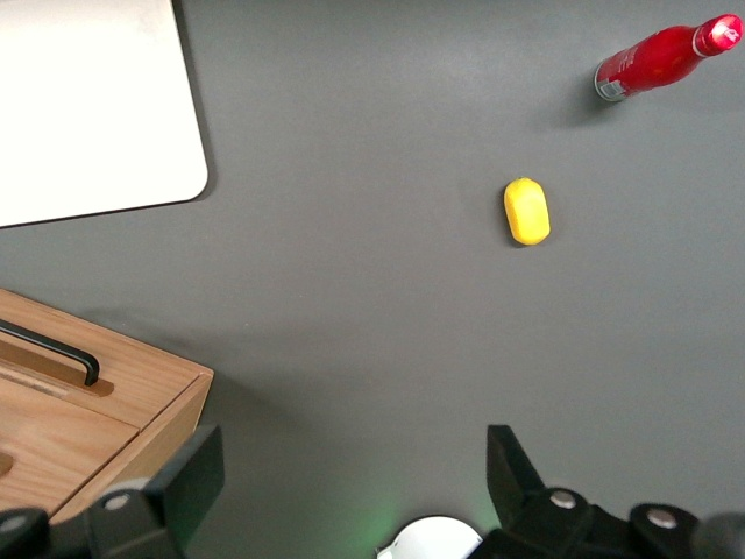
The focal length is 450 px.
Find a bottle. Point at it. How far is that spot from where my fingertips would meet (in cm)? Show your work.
Where the fingertips would meet: at (349, 434), depth ≈ 15.5 cm
Bottle: at (668, 55), depth ≈ 40.2 cm
Ahead = object depth − fingertip depth = 40.2 − 15.5 = 24.7 cm
Right of the fingertips ≈ 27.3 cm
Down from the fingertips ≈ -25.7 cm
Total distance = √(ahead² + right² + down²) = √(24.7² + 27.3² + (-25.7)²) = 44.9 cm
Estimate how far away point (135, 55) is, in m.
0.536
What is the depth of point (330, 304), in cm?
60.6
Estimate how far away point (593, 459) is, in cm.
65.3
